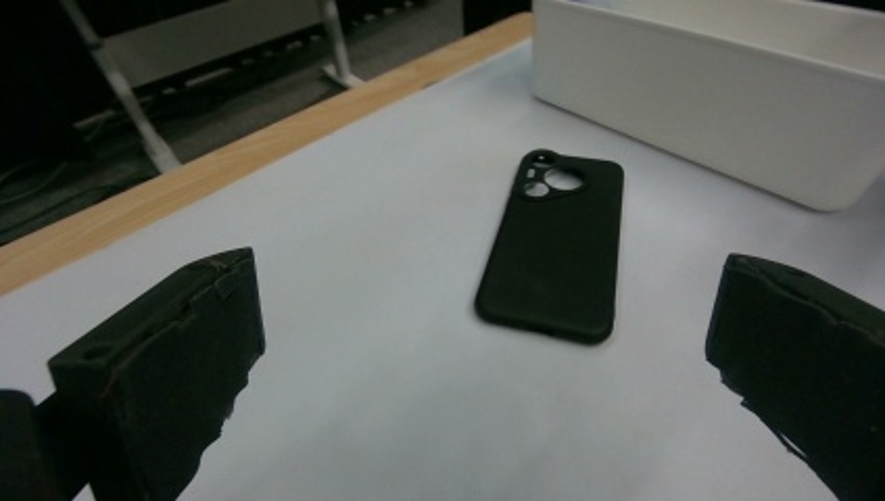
Does the black phone case seen at (547, 287) fit in 7 in of space side to side? Reply YES or NO. YES.
In this picture, how far from the camera is the white rectangular plastic bin seen at (735, 80)? (Unit: inches) 11.5
